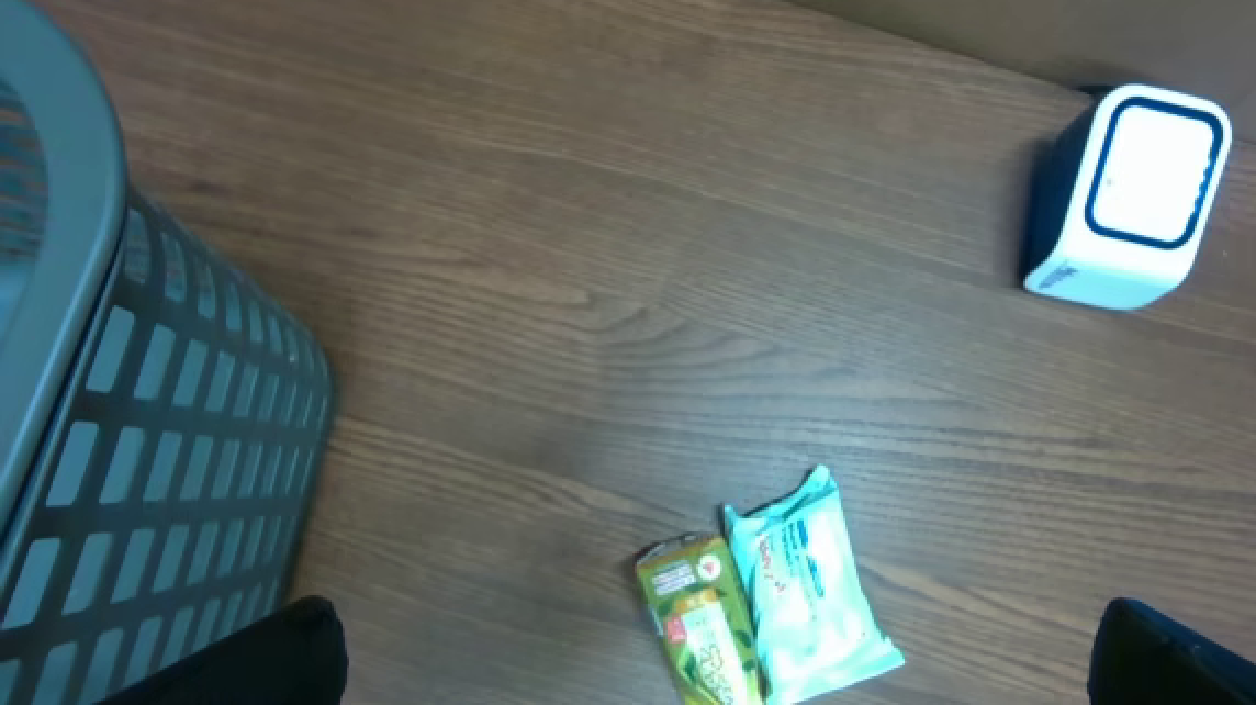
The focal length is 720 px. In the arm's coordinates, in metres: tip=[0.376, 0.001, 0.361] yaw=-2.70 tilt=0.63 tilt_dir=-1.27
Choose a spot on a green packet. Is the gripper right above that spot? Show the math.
Green packet: pixel (686, 569)
Going straight down, the gripper lands at: (642, 536)
Offset right in the image: about 0.025 m
Offset up in the image: about -0.017 m
Image right, in the arm's axes = (cos(yaw), sin(yaw)) = (cos(-2.70), sin(-2.70)) = (-0.904, -0.427)
Image up, in the arm's axes = (-sin(yaw), cos(yaw)) = (0.427, -0.904)
Move = offset right * image right + offset up * image up = 0.025 * (-0.904, -0.427) + (-0.017) * (0.427, -0.904) = (-0.030, 0.005) m
Goal = tip + move = (0.376, 0.001) + (-0.030, 0.005) = (0.346, 0.006) m
Distance to move = sqrt((-0.030)^2 + 0.005^2) = 0.030 m
Lined up (within 0.02 m)? 0.030 >= 0.02, so no
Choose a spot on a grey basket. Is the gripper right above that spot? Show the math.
Grey basket: pixel (163, 372)
Going straight down, the gripper lands at: (642, 536)
Offset right in the image: about -0.174 m
Offset up in the image: about 0.061 m
Image right, in the arm's axes = (cos(yaw), sin(yaw)) = (cos(-2.70), sin(-2.70)) = (-0.904, -0.427)
Image up, in the arm's axes = (-sin(yaw), cos(yaw)) = (0.427, -0.904)
Move = offset right * image right + offset up * image up = -0.174 * (-0.904, -0.427) + 0.061 * (0.427, -0.904) = (0.183, 0.019) m
Goal = tip + move = (0.376, 0.001) + (0.183, 0.019) = (0.559, 0.020) m
Distance to move = sqrt(0.183^2 + 0.019^2) = 0.184 m
Lined up (within 0.02 m)? 0.184 >= 0.02, so no
